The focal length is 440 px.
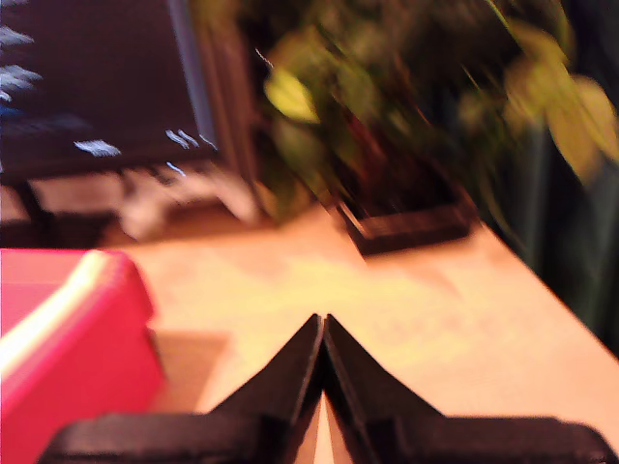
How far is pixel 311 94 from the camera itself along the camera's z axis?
38.5 cm

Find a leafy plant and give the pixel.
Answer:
[387,107]

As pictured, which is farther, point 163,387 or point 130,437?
point 163,387

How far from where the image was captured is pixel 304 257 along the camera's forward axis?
0.464 meters

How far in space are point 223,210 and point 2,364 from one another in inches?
15.17

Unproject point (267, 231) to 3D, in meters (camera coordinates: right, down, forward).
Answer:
(-0.057, -0.001, 0.522)

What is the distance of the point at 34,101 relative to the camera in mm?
395

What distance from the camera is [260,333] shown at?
1.216 feet

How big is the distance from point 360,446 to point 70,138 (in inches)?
16.82

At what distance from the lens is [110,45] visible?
37.2cm

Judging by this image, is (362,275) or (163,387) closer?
(163,387)

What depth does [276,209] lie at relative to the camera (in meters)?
0.514

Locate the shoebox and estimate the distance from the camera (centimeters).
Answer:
(68, 338), 22.8 centimeters

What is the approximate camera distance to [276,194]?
506 mm

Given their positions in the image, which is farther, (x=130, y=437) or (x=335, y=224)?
(x=335, y=224)

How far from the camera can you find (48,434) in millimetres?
215

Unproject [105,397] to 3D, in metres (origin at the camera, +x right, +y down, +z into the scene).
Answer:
(-0.123, 0.098, 0.261)

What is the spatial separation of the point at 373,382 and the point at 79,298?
219mm

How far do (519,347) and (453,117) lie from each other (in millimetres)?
212
